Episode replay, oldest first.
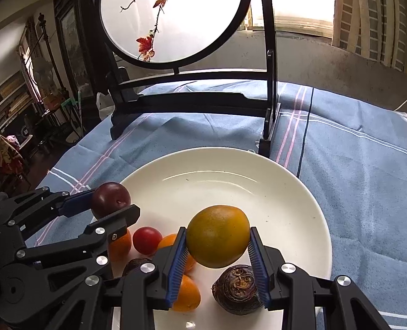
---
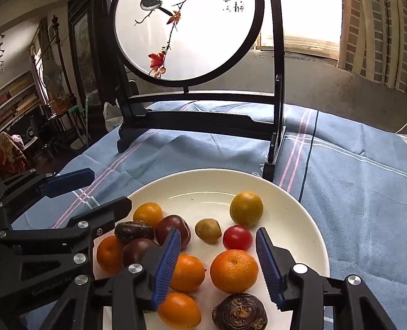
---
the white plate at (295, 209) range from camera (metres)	0.19
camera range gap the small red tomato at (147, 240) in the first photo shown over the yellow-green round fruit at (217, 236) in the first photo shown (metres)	0.07
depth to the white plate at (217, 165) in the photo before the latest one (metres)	0.24
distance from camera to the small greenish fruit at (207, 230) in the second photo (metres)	0.19
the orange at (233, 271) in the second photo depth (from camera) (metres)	0.14
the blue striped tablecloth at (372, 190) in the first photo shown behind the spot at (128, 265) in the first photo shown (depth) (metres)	0.03
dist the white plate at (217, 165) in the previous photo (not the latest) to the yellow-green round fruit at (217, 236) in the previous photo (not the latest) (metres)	0.15
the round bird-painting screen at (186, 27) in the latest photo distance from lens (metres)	0.26
